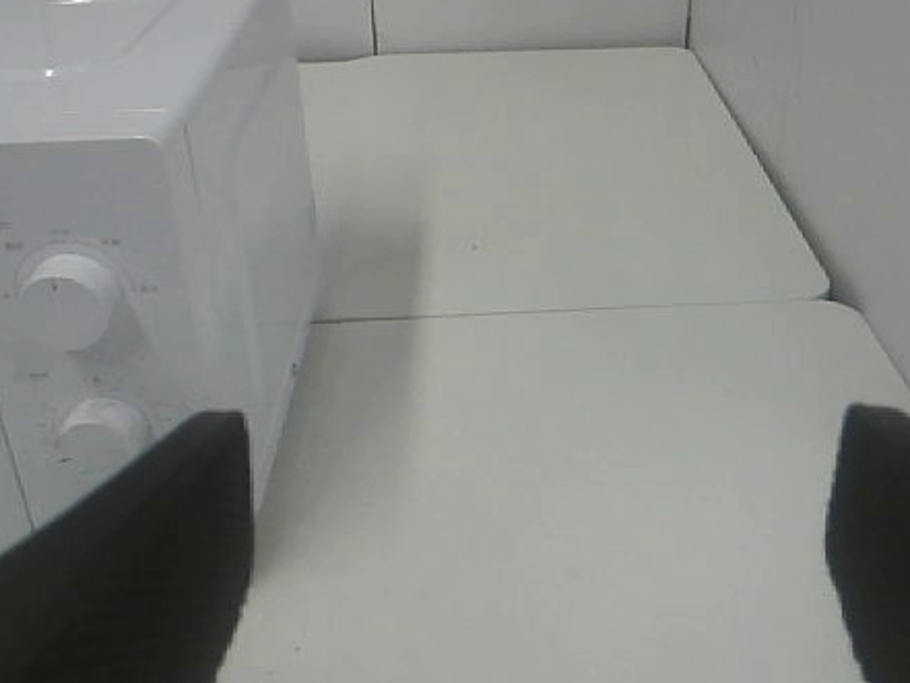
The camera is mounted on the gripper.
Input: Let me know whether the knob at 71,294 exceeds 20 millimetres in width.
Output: yep
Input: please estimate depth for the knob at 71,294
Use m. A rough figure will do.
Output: I'd estimate 0.42 metres.
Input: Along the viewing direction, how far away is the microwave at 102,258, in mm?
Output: Approximately 430 millimetres.
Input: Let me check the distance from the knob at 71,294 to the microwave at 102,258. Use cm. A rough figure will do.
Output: roughly 2 centimetres
